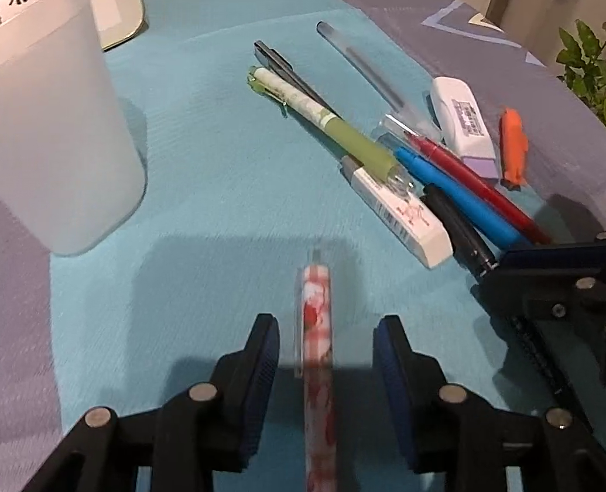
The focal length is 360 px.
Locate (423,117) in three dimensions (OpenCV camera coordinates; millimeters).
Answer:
(68, -73, 188)

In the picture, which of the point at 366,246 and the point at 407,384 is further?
the point at 366,246

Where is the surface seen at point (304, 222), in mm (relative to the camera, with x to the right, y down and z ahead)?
(1, -10, 156)

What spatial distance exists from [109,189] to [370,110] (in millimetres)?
147

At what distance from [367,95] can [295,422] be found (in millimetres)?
184

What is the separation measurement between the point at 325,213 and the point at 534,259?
0.093 metres

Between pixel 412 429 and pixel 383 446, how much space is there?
1.89 inches

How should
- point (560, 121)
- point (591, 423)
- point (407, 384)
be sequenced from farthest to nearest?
1. point (560, 121)
2. point (591, 423)
3. point (407, 384)

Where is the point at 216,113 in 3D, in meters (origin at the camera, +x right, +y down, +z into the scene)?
(-0.050, -0.075, 0.192)

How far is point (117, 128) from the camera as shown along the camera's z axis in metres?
0.130

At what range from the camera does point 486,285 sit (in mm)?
129

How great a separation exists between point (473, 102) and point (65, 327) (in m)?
0.240

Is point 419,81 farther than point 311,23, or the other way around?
point 311,23

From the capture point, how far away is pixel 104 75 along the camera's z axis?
0.110 metres

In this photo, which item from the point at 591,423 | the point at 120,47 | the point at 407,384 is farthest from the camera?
the point at 120,47

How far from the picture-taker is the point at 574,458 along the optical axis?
4.7 cm

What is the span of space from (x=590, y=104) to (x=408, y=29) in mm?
409

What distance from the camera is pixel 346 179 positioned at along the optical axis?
0.555 ft

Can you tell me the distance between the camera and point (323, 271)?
13.6cm

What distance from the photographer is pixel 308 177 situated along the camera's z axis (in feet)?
0.555

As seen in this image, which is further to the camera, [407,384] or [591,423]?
[591,423]

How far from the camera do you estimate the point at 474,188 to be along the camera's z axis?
15.5 centimetres

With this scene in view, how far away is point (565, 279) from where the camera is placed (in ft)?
0.316
